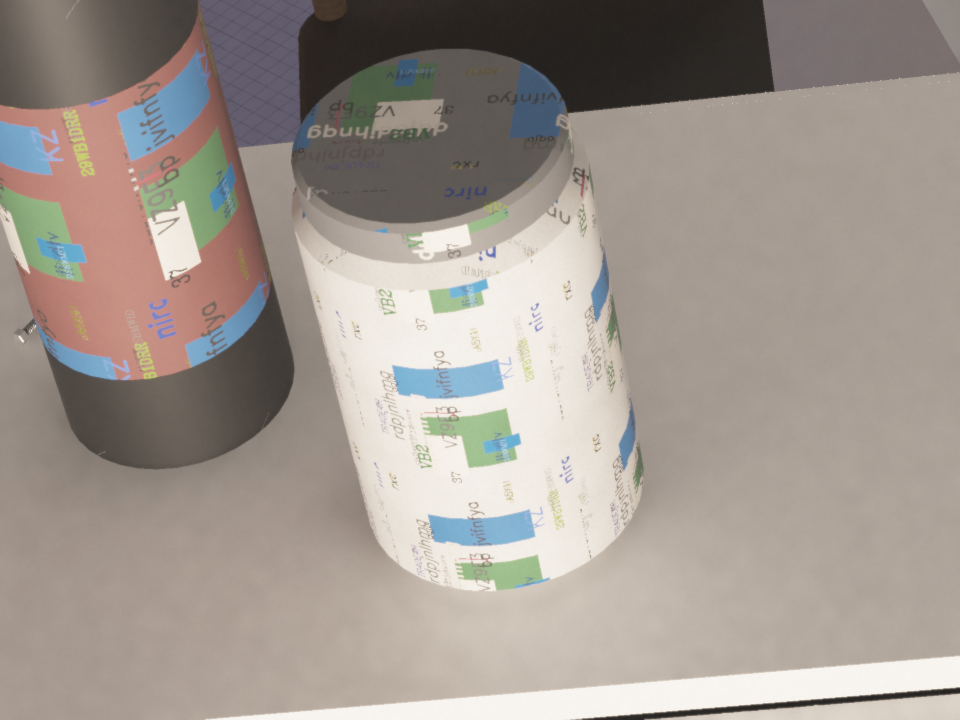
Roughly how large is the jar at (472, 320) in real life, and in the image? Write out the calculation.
Actual span ≈ 16.4 cm
Edge pixels: (406, 54), (538, 583)
Apparent span = √((538 − 406)² + (583 − 54)²) = 545 px
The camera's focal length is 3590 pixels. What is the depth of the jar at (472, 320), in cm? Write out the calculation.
Distance = focal length × actual span ÷ apparent span = 3590 × 16.4 ÷ 545 = 108.0 cm
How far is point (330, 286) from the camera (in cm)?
100.7
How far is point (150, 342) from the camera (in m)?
1.103
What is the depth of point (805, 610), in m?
1.055
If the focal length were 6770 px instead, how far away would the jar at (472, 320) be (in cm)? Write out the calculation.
Distance = focal length × actual span ÷ apparent span = 6770 × 16.4 ÷ 545 = 203.7 cm
